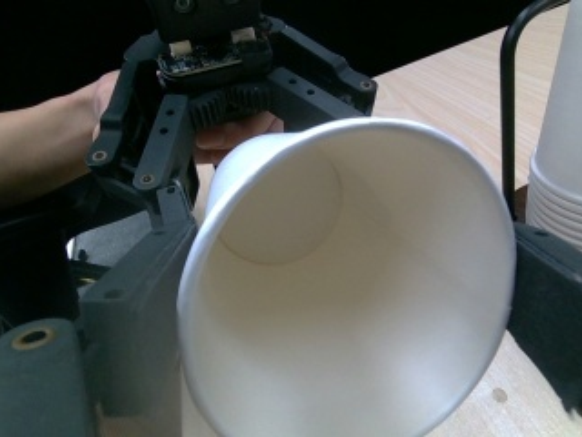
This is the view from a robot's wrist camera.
How much farther from the camera is the spot at pixel column 82, row 148 than the spot at pixel column 128, row 144? Answer in metres. Use a full sentence. -> Behind the spot at pixel column 128, row 144, at a greater camera distance, sits the spot at pixel column 82, row 148, by 0.164 m.
How much farther from the camera is the spot at pixel column 82, row 199 than the spot at pixel column 182, row 37? Answer in metres. Use a full sentence. -> Behind the spot at pixel column 182, row 37, at a greater camera distance, sits the spot at pixel column 82, row 199, by 0.214 m.
How much farther from the camera is the spot at pixel column 401, row 108 than the spot at pixel column 446, row 223? Answer in metres. Use a full sentence. -> Behind the spot at pixel column 446, row 223, at a greater camera distance, sits the spot at pixel column 401, row 108, by 0.320 m.
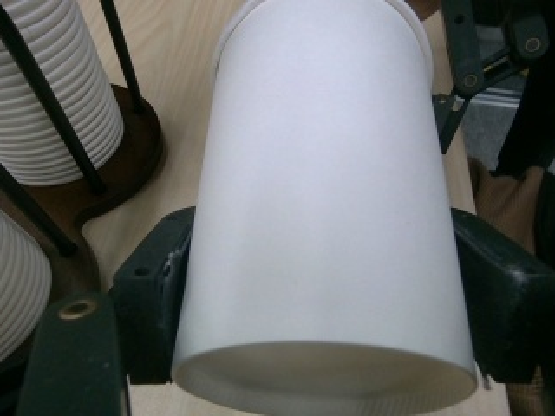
How much farther from the camera is the spot at pixel column 212, row 30 than the cup at column 321, row 200? Answer in metres. Use a full sentence. -> Behind the cup at column 321, row 200, at a greater camera distance, sits the spot at pixel column 212, row 30, by 0.251 m.
How much farther from the camera is the spot at pixel column 0, row 39 than the spot at pixel column 181, row 264? Answer in metres. Use a full sentence. -> Behind the spot at pixel column 181, row 264, at a greater camera distance, sits the spot at pixel column 0, row 39, by 0.049 m.
How much farther from the camera is the spot at pixel column 71, row 151 than the spot at pixel column 7, row 182? Answer in metres. Use a full sentence. -> Behind the spot at pixel column 7, row 182, at a greater camera distance, sits the spot at pixel column 71, row 151, by 0.036 m.
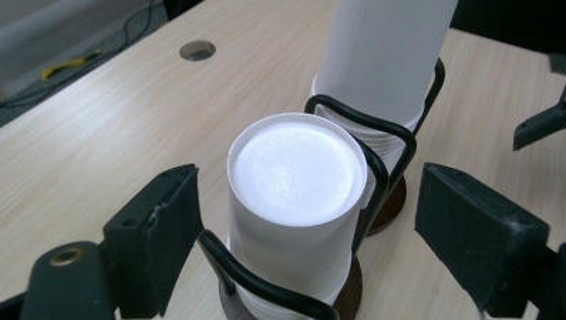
How much farther from the camera is the spot at pixel column 506, row 74 than the spot at pixel column 363, row 165? Answer in metres. Use a full sentence. -> Behind the spot at pixel column 363, row 165, at a greater camera distance, sits the spot at pixel column 506, row 74, by 0.283 m.
How much farther from the camera is the top cup at column 295, row 184 than the spot at pixel column 471, row 266? Answer in metres. Use a full sentence. -> Behind the spot at pixel column 471, row 266, at a greater camera distance, sits the top cup at column 295, row 184, by 0.040 m.
How much farther from the camera is the spot at pixel column 19, row 44 than the spot at pixel column 286, row 275? Answer in metres. Use a full sentence. -> Behind the spot at pixel column 286, row 275, at a greater camera distance, sits the spot at pixel column 19, row 44, by 1.319 m.
